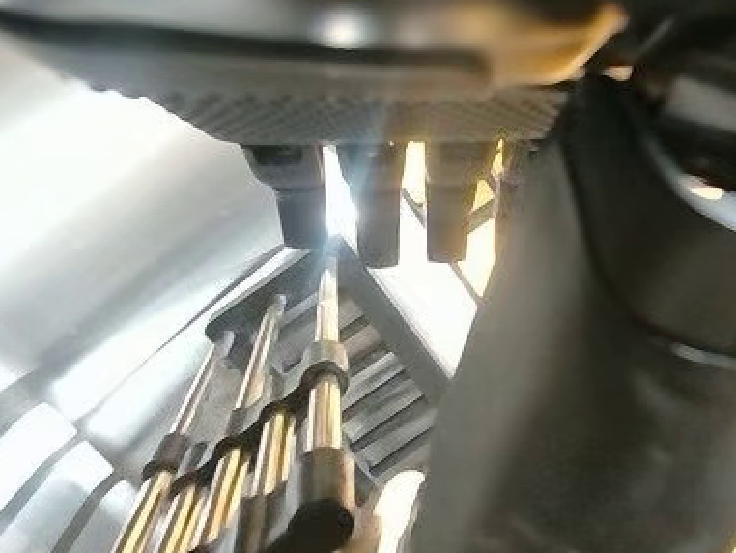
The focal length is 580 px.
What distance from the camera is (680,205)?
4.4 cm

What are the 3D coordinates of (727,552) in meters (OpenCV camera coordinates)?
(0.037, 0.029, 0.057)

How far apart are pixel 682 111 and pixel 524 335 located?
0.082ft

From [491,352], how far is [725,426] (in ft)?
0.075

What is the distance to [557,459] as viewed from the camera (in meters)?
0.055

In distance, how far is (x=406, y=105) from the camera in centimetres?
7.6

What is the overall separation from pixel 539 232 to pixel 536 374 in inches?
0.53

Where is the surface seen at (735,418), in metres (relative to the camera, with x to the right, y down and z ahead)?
(0.032, 0.012, 0.048)

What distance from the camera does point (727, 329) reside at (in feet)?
0.148

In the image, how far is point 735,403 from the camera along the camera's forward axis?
0.047 meters

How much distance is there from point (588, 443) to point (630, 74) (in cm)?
3.5

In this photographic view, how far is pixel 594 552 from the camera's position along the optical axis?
58 millimetres

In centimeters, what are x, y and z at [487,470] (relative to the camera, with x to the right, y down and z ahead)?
(1.3, 2.0, 6.0)

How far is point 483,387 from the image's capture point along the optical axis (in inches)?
2.43

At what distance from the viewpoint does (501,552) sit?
0.062 meters

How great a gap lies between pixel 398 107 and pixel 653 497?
0.055 m

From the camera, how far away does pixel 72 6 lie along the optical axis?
0.057 meters
